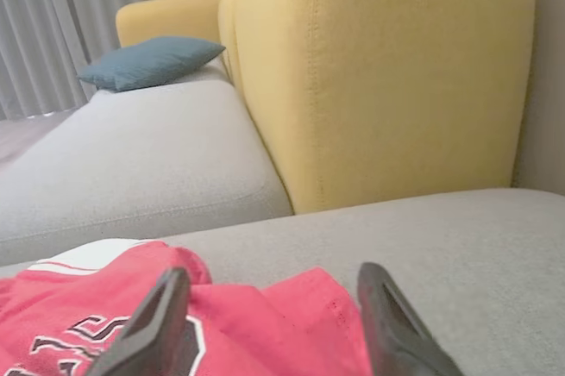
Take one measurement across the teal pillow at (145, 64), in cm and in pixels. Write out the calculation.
Physical size ≈ 52.5 cm
Edge pixels: (89, 82), (214, 43)
Apparent size = √((214 − 89)² + (82 − 43)²) = 131 px
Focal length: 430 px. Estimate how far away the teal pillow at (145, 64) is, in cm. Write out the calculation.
Depth = focal length × physical size ÷ apparent size = 430 × 52.5 ÷ 131 = 172.3 cm
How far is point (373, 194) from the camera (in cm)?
57.7
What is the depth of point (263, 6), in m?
0.700
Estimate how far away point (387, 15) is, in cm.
47.6
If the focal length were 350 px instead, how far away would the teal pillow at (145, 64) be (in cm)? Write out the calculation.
Depth = focal length × physical size ÷ apparent size = 350 × 52.5 ÷ 131 = 140.3 cm
